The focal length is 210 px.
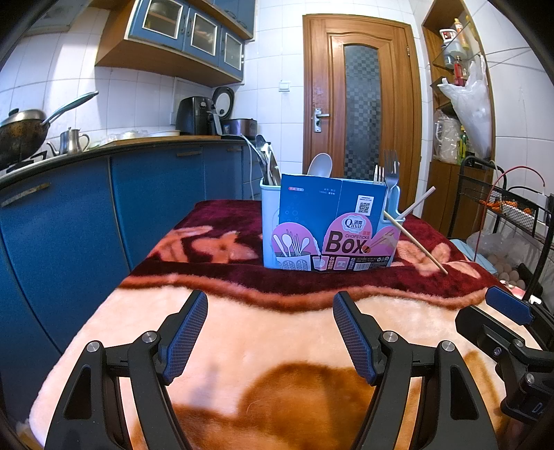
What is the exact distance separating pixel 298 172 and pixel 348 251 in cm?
140.5

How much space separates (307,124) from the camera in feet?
4.49

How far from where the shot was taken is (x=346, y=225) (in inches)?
9.19

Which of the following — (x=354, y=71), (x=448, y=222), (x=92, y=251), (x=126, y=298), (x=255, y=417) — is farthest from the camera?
(x=354, y=71)

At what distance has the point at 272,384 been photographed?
125 millimetres

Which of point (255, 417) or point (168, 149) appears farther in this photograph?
point (168, 149)

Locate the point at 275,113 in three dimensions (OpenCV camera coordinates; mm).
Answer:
(21, -931, 1428)

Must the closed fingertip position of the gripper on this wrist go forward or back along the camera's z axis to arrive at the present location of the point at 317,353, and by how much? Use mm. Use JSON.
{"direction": "forward", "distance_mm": 20}

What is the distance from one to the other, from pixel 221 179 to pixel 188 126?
0.40 meters

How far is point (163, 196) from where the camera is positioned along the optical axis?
2.327ft

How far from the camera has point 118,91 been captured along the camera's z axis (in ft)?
2.40

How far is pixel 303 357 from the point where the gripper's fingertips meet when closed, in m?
0.07

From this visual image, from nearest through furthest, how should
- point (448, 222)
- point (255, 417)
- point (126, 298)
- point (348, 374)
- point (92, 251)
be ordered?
point (255, 417) → point (348, 374) → point (126, 298) → point (92, 251) → point (448, 222)

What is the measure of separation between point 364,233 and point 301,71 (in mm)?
1574

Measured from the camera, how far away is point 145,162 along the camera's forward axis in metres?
0.59

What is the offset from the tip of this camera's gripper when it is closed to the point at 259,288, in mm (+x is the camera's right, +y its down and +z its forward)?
(-14, 22, 97)

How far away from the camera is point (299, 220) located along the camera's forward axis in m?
0.24

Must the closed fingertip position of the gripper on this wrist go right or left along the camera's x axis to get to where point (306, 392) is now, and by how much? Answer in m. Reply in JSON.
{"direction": "right", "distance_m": 0.024}

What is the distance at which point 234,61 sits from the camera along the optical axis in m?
1.18

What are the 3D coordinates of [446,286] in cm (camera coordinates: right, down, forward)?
(23.8, 6.7, 21.4)

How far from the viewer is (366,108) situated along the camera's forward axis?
1.19 m

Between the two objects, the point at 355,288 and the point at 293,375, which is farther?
the point at 355,288

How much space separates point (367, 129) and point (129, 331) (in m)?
1.60

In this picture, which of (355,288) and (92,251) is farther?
(92,251)

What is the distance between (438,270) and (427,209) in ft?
3.87

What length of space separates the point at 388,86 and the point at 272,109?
35.41 inches

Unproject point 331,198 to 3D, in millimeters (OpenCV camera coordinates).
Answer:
(65, -42, 223)
